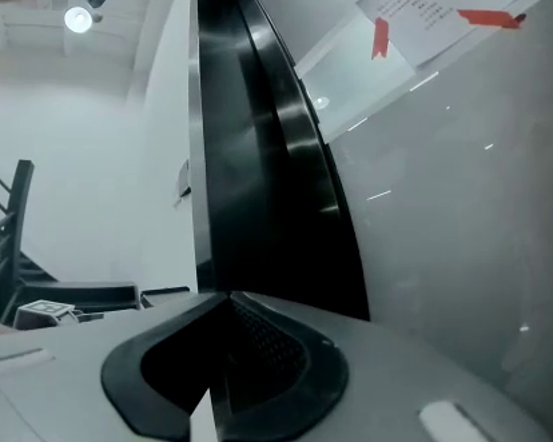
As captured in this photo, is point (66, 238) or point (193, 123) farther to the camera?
point (66, 238)

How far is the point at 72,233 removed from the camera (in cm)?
208.3

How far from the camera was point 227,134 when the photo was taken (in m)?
0.365

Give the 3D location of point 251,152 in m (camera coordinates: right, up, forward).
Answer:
(-0.047, 0.137, 0.391)

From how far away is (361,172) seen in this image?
359 millimetres

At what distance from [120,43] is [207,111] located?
5.228 m

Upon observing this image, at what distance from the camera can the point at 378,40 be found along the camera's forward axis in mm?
287

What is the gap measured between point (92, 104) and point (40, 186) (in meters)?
1.890

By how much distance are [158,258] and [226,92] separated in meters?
0.802

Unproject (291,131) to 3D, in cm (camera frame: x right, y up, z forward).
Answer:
(4.2, 20.9, 45.4)

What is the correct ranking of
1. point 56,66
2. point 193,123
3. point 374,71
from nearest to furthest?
point 374,71 < point 193,123 < point 56,66

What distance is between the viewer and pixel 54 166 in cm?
194.3

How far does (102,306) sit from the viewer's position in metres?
1.503

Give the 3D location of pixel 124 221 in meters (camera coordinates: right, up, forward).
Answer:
(-2.323, -0.059, 2.578)

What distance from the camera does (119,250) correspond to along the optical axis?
2459 mm

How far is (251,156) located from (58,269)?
3.510 m

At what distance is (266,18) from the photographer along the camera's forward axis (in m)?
0.492

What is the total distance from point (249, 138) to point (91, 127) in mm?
4048

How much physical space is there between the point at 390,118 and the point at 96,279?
3.557 meters

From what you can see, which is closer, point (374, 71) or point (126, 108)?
point (374, 71)

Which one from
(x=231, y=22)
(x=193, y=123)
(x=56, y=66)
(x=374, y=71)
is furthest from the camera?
(x=56, y=66)

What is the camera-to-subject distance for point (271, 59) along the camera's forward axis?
486 mm
